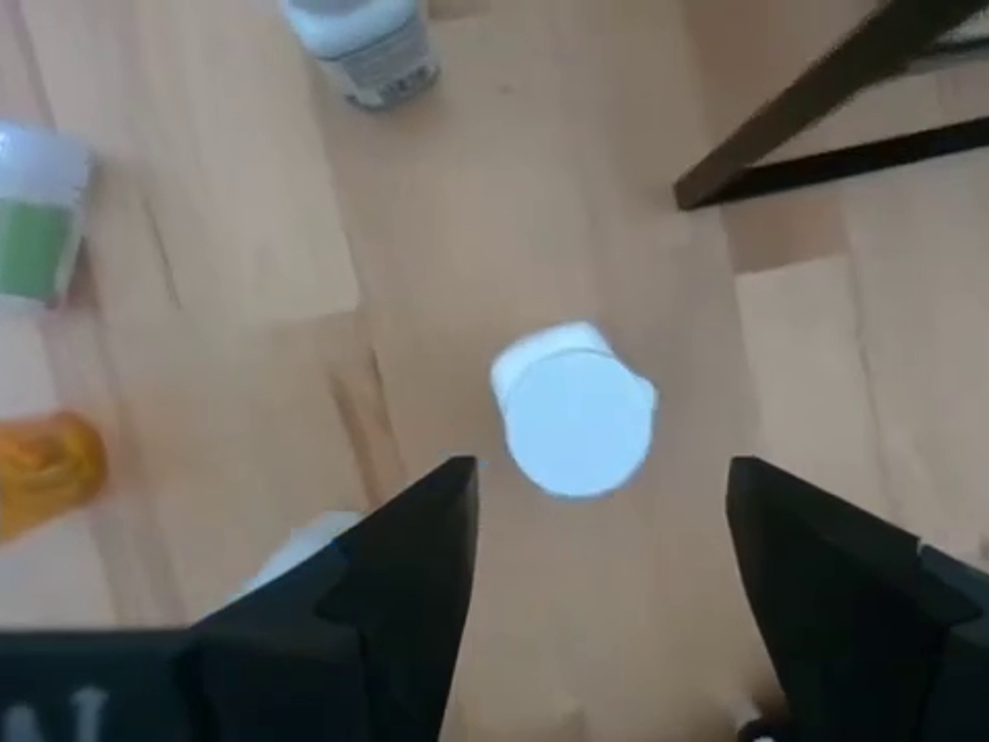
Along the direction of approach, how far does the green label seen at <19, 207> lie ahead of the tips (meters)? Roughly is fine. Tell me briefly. 0.12 m along the approach axis.
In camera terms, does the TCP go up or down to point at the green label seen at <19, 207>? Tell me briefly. Camera frame says up.
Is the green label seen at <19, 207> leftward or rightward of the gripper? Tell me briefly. I'd say left.
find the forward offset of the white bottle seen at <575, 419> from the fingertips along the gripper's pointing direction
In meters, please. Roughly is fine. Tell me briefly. About 0.06 m.
